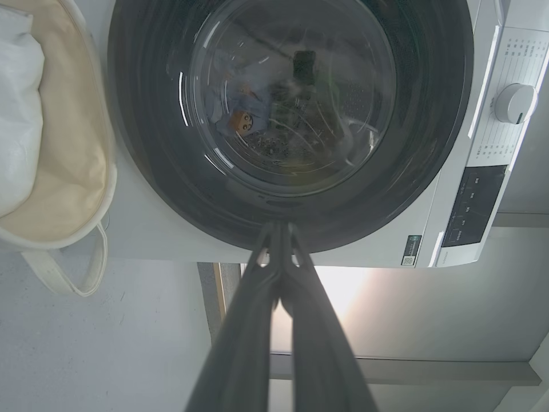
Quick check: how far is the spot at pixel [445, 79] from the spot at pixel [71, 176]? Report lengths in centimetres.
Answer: 54.7 cm
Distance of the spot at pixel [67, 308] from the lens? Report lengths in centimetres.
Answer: 65.0 cm
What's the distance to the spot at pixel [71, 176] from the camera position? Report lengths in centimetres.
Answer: 41.5 cm
